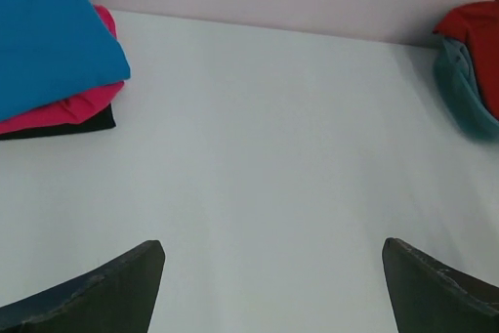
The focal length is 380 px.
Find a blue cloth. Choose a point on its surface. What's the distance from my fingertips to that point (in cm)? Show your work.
Where the fingertips would meet: at (270, 245), depth ≈ 14.9 cm
Blue cloth: at (458, 52), depth ≈ 60.7 cm
Ahead = object depth - fingertip depth = 60.7 - 14.9 = 45.8 cm
Right of the fingertips ≈ 29.4 cm
Down from the fingertips ≈ -25.3 cm
Total distance = √(ahead² + right² + down²) = √(45.8² + 29.4² + (-25.3)²) = 60.0 cm
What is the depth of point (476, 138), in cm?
67.4
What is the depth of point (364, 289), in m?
0.479
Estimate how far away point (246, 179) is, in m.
0.496
